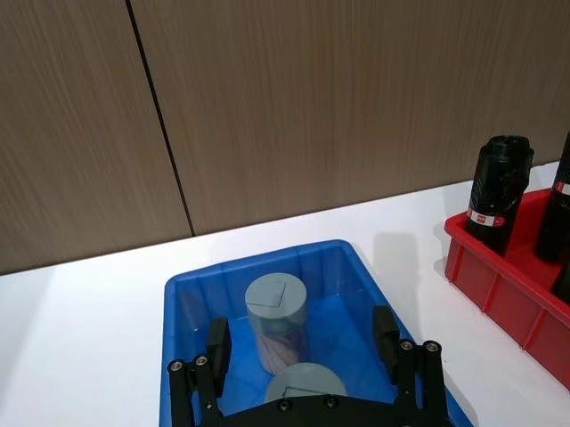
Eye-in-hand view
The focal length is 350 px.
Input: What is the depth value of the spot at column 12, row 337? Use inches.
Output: 14.3 inches
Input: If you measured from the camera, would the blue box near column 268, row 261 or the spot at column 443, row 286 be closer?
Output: the blue box near column 268, row 261
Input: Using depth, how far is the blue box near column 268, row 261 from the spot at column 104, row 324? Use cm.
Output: 19.6 centimetres
